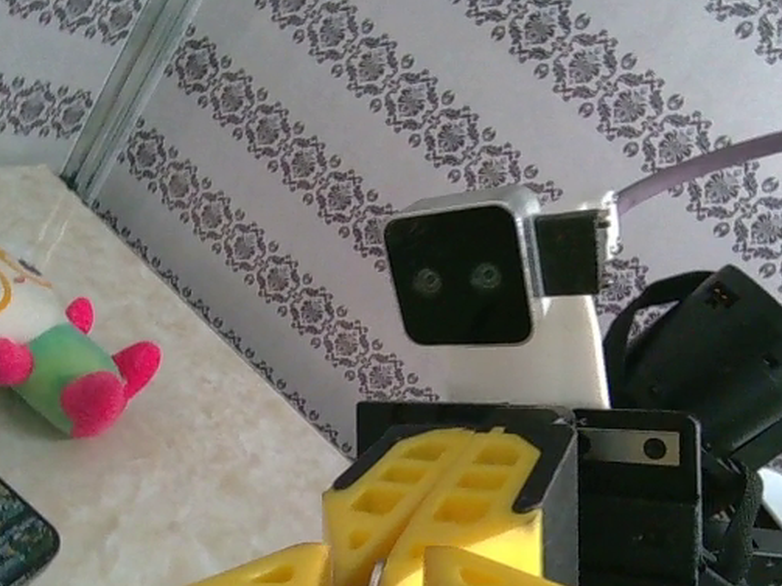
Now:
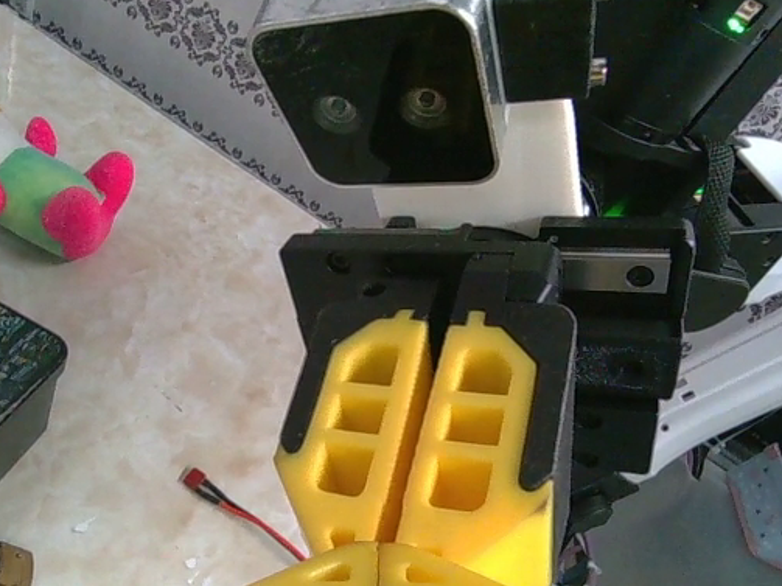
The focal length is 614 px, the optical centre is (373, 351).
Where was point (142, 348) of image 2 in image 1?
[123, 544]
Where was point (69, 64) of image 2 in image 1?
[116, 250]
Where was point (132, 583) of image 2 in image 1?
out of view
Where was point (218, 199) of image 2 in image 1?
[227, 397]
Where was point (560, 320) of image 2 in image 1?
moved
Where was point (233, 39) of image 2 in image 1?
[271, 256]
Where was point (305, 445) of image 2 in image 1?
moved
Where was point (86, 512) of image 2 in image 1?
out of view
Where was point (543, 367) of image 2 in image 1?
moved
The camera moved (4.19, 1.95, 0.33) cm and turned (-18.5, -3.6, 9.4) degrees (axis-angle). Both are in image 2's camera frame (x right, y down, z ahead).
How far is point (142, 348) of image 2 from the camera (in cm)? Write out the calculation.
Match in image 1: (123, 544)
Lens distortion: small
Without the rotation = (123, 544) rotated by (18.5, 3.6, -9.4) degrees = (196, 371)
Disparity in x = 196 - 142 = 54 px
Pixels from centre = 196 - 373 = -177 px
Depth = (focal length * move right - pixels from centre * move ahead) / disparity = (614 * 4.19 - (-177) * 0.33) / 54 = (2572.66 - (-58.41)) / 54 = 2631.07 / 54 = 48.7 cm
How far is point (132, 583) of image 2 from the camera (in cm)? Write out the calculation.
Match in image 1: out of view, so can't triangulate
Depth ~ 37.9 cm
